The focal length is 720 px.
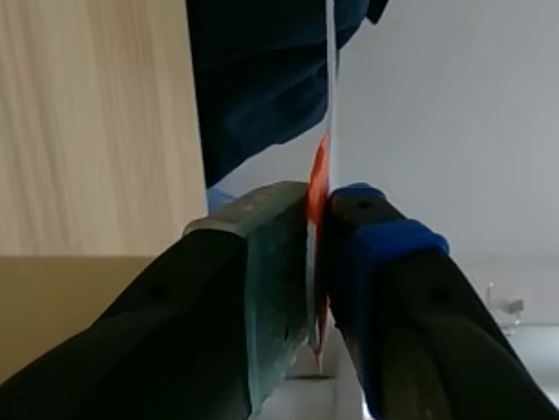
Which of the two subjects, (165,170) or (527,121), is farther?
(527,121)

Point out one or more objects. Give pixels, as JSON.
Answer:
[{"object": "paddle", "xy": [327, 31]}]

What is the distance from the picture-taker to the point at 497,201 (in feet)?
6.46

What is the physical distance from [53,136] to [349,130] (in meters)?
1.44

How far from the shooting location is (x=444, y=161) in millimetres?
1814

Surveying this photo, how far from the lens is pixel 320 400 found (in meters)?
2.43

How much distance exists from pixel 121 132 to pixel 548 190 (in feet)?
5.50

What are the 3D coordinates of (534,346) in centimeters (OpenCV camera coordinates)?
(89.5, 48.2, 243.0)

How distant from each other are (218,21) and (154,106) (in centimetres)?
13.2

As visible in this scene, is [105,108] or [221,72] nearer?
[105,108]

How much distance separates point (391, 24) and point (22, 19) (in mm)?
1125

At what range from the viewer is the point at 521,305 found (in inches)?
93.73

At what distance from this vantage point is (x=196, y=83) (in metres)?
0.59

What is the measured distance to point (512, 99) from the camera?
1.52 meters

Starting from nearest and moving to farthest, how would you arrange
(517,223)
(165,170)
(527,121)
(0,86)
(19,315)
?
(19,315), (0,86), (165,170), (527,121), (517,223)

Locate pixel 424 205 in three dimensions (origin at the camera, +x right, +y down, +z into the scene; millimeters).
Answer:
(424, -13, 2057)

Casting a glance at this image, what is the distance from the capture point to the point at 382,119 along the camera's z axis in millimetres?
1672

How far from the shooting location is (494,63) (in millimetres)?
1410
